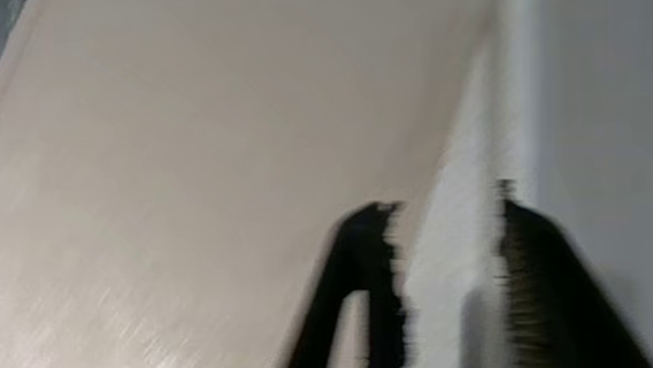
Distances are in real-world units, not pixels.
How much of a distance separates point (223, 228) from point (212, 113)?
2.67 inches

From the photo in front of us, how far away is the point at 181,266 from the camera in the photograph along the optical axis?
16.51 inches

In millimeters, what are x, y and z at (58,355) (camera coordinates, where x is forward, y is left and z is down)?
(401, 145, 93)

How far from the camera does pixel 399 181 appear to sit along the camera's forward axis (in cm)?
42.2

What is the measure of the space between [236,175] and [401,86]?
109mm

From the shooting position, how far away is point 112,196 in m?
0.427

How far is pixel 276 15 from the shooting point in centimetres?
44.8

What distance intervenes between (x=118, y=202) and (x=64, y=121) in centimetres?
5.7

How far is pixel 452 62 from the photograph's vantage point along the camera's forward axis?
434mm

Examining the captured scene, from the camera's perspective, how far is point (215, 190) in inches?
16.96

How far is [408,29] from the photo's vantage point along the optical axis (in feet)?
1.447

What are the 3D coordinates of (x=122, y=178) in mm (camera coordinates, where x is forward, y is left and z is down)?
(430, 115, -2)

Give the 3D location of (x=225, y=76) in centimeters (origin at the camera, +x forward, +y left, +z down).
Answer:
(44.3, 5.8, -6.2)

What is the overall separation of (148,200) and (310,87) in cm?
11.3

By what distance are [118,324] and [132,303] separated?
0.045 feet

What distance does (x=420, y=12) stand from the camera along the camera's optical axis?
44.3cm

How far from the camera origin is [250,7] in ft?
1.475

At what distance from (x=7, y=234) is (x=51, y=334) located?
61 mm
